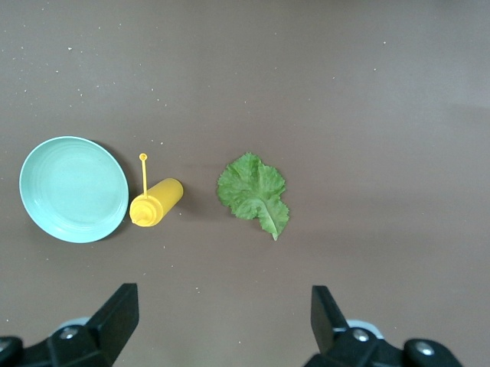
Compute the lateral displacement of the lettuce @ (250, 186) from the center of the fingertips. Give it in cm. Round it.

Looks like 2 centimetres to the right.

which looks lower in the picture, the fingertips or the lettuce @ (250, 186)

In the picture, the fingertips appear lower than the lettuce @ (250, 186).

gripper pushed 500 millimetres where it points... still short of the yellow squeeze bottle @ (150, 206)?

no

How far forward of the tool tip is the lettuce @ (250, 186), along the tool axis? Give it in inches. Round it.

Approx. 15 inches.

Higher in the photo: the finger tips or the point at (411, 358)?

The finger tips are higher in the photo.

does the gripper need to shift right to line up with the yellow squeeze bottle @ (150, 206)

no

